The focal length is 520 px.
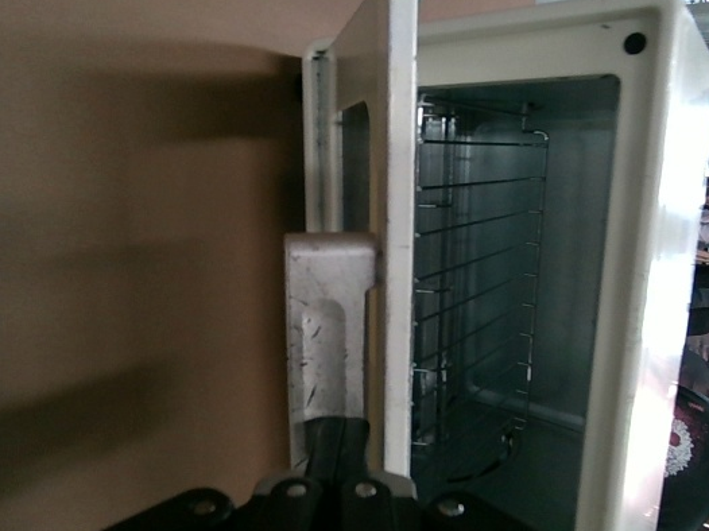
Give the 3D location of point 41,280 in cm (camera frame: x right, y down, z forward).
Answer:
(-12.9, 0.6, 22.0)

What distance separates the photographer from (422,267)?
14.53 inches

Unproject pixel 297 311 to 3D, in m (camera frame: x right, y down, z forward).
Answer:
(-0.017, 0.014, 0.159)

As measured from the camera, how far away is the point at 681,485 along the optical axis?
1.35 m

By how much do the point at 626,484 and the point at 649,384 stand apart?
4.5 centimetres

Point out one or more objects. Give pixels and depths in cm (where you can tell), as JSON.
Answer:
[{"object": "oven door", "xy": [398, 206], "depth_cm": 14.6}, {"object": "wire rack", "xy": [479, 275]}]

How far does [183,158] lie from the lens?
0.867ft

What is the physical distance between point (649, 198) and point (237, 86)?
211mm

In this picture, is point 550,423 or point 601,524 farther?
point 550,423

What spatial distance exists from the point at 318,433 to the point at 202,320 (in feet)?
0.54

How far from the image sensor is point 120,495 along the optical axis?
0.26 metres

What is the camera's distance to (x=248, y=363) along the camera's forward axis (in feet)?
1.04

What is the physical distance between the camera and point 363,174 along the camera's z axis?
0.27 meters

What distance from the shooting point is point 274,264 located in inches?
12.72

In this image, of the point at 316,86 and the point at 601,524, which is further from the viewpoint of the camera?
the point at 316,86

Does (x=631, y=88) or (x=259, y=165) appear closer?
(x=631, y=88)

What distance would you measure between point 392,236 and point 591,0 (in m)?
0.12

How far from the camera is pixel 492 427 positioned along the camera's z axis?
439 mm
